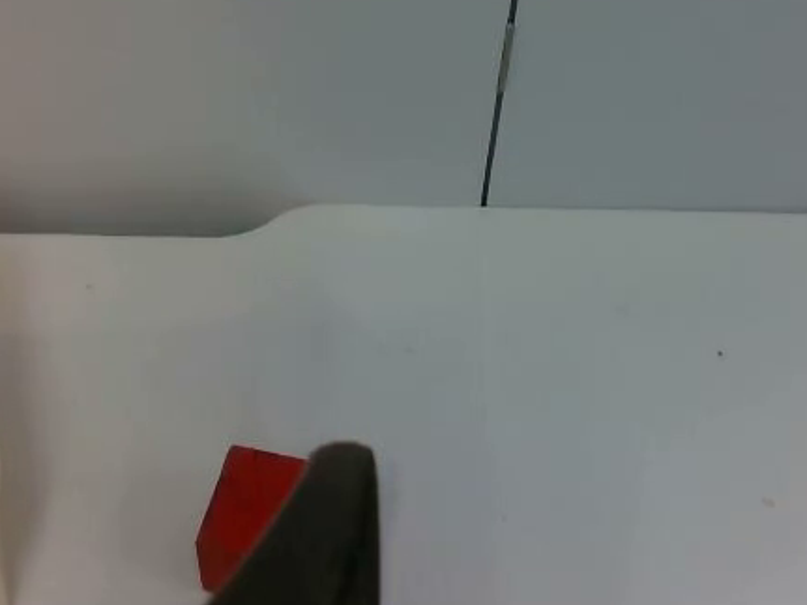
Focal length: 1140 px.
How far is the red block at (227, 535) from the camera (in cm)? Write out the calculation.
Real span ~ 7.0 cm
Edges: (202, 587), (269, 453)
Span in the image = sqrt((269 - 202)**2 + (587 - 453)**2) = 150 px
Distance = focal length * real span / span in the image = 1140 * 7.0 / 150 = 53.2 cm
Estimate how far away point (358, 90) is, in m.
0.652
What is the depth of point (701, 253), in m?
0.716
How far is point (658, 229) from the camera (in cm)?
72.8
